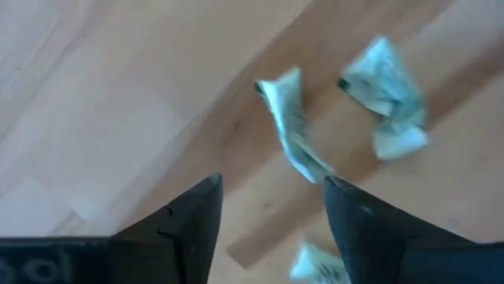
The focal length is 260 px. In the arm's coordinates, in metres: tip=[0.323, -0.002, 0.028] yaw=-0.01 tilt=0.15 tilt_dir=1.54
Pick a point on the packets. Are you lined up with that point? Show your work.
Packets: at (295, 134)
Going straight down, the gripper lands at: (272, 169)
Gap right in the image ≈ 0.010 m
Gap up in the image ≈ 0.021 m
Image right, in the arm's axes = (cos(yaw), sin(yaw)) = (cos(-0.01), sin(-0.01)) = (1.000, -0.010)
Image up, in the arm's axes = (-sin(yaw), cos(yaw)) = (0.010, 1.000)
Move = gap right · image right + gap up · image up = 0.010 · (1.000, -0.010) + 0.021 · (0.010, 1.000) = (0.010, 0.021) m
Goal = tip + move = (0.323, -0.002) + (0.010, 0.021) = (0.333, 0.019) m
Distance to move = √(0.010² + 0.021²) = 0.023 m
Lined up (within 0.02 m)? 0.023 ≥ 0.02, so no
